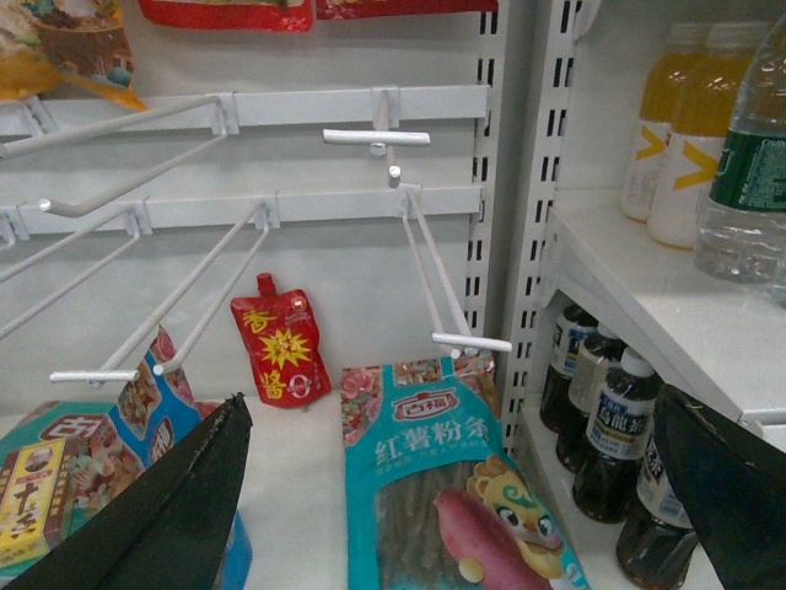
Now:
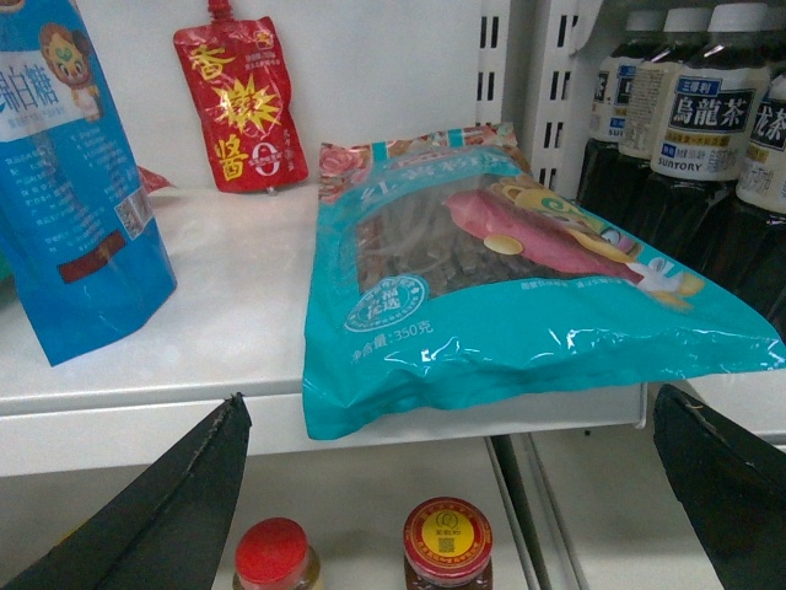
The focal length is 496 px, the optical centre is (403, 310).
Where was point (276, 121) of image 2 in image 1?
[308, 358]
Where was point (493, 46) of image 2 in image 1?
[476, 293]
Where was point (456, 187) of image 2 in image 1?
[443, 474]
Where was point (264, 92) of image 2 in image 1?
[298, 338]
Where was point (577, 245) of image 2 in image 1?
[520, 560]
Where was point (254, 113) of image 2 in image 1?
[291, 354]
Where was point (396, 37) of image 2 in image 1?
[400, 296]
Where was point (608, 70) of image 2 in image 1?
[562, 327]
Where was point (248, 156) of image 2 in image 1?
[286, 385]
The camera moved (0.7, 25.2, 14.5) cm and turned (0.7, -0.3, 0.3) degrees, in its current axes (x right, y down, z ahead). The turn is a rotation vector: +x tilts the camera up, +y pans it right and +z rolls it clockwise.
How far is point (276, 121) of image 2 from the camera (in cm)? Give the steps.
Same point in image 1: (308, 358)
Lens distortion: small
With the camera's turn undone = (308, 358) rotated by (-0.7, 0.3, -0.3) degrees = (311, 365)
Disparity in y = 365 - 121 = 244 px
Pixels from centre = 365 - 310 = 55 px
Depth = (focal length * move down - pixels from centre * move ahead) / disparity = (496 * 25.2 - 55 * 14.5) / 244 = (12499.2 - 797.5) / 244 = 11701.7 / 244 = 48.0 cm
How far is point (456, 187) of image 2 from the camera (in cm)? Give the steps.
Same point in image 1: (443, 474)
Lens distortion: small
With the camera's turn undone = (443, 474) rotated by (-0.7, 0.3, -0.3) degrees = (447, 481)
Disparity in y = 481 - 187 = 294 px
Pixels from centre = 481 - 310 = 171 px
Depth = (focal length * move down - pixels from centre * move ahead) / disparity = (496 * 25.2 - 171 * 14.5) / 294 = (12499.2 - 2479.5) / 294 = 10019.7 / 294 = 34.1 cm
